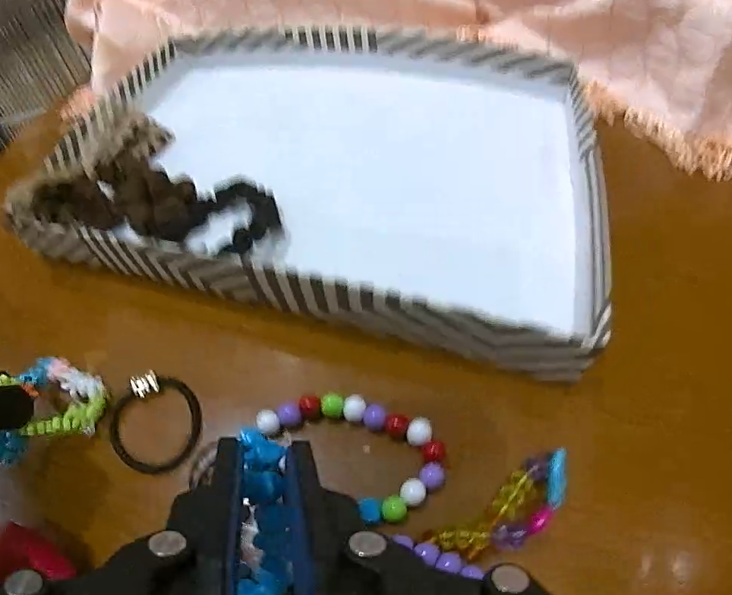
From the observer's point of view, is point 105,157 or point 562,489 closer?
point 562,489

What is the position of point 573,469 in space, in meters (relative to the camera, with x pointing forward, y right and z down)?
(0.168, 0.088, 0.066)

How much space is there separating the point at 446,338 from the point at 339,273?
67mm

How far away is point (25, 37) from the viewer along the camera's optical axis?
72.5 cm

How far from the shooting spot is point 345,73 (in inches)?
13.20

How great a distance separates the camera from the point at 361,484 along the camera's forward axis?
0.557ft

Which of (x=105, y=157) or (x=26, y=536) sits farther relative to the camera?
(x=105, y=157)

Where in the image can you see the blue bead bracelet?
[266,521]

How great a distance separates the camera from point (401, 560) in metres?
0.075

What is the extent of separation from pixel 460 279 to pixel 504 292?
0.022 meters

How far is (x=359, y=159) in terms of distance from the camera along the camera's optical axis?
10.79 inches

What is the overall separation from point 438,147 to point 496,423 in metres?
0.171

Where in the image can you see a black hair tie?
(156, 422)

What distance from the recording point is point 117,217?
0.814 ft

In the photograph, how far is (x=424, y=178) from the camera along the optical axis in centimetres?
26.1

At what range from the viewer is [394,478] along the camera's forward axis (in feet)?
0.560

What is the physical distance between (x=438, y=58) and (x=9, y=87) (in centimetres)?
115.2

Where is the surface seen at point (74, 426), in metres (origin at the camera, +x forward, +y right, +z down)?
(0.175, -0.131, 0.059)

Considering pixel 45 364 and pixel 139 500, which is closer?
pixel 139 500
